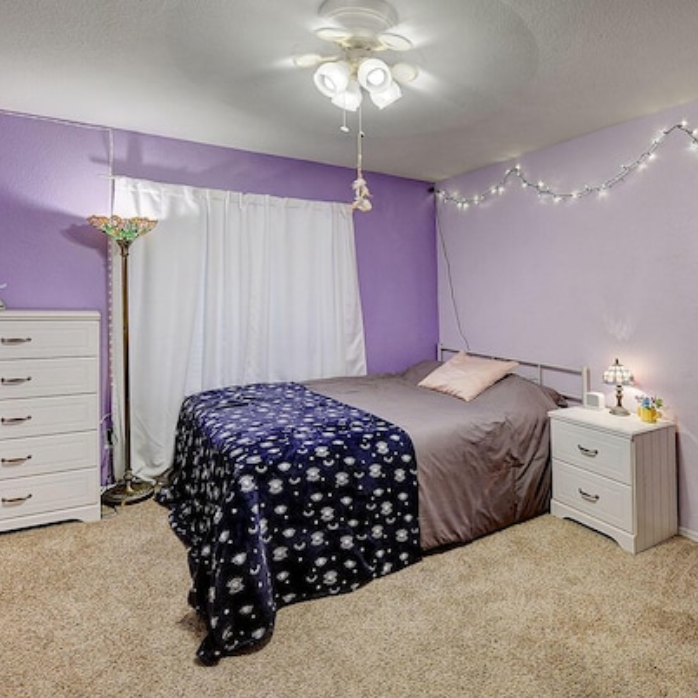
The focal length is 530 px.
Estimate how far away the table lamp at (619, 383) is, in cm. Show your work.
Opposite edges: (617, 358), (617, 415)
Real span ≈ 32.7 cm
Apparent span = 415 - 358 = 57 px
Depth = focal length * real span / apparent span = 530 * 32.7 / 57 = 304.1 cm
